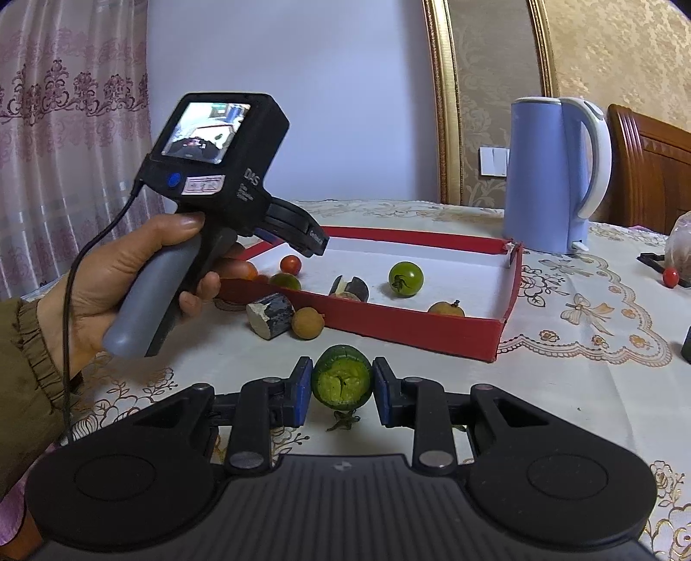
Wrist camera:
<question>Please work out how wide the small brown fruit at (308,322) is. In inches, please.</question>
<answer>Approximately 1.1 inches</answer>
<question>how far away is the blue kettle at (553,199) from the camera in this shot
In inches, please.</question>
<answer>Approximately 15.0 inches</answer>
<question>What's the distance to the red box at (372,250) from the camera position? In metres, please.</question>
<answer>Approximately 0.443 metres</answer>
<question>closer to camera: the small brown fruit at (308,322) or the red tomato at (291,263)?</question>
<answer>The small brown fruit</answer>
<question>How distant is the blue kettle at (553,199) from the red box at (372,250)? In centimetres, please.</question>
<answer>Approximately 27.9 centimetres</answer>
